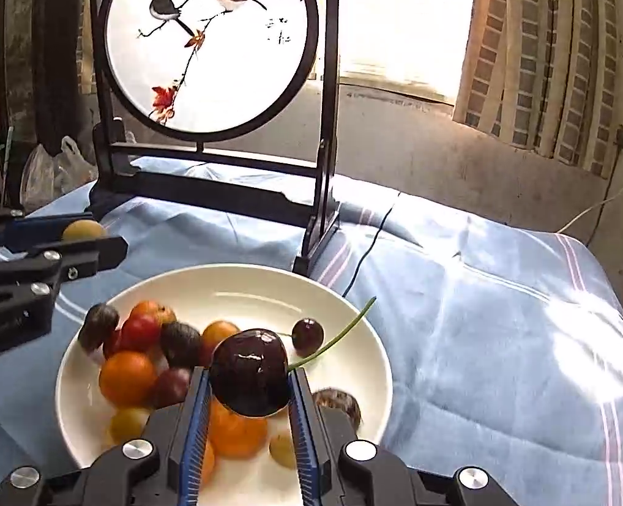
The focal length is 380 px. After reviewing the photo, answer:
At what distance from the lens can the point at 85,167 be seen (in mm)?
1151

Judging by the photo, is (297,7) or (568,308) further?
(568,308)

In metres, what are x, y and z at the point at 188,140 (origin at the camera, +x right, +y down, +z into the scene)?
(-0.158, -0.151, 0.464)

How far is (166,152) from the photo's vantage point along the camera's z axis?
483mm

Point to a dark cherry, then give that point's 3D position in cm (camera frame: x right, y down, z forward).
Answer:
(251, 372), at (-1.8, 3.7, 11.3)

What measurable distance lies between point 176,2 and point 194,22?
0.129 ft

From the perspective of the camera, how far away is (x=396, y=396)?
29.0cm

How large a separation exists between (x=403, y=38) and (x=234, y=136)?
762 mm

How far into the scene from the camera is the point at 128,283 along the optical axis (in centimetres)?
38.8

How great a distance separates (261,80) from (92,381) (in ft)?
1.196

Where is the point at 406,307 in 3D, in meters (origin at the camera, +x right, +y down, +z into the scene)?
(0.104, 0.057, 0.396)

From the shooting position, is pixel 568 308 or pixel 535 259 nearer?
pixel 568 308

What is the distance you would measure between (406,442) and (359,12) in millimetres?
1086

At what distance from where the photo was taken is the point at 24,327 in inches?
3.67

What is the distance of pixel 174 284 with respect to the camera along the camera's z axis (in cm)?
34.6

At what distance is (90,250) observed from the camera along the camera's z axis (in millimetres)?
154

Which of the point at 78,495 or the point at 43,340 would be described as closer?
the point at 78,495

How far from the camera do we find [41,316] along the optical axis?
0.326ft

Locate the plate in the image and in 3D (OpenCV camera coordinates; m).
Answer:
(346, 314), at (0.031, 0.054, 0.328)
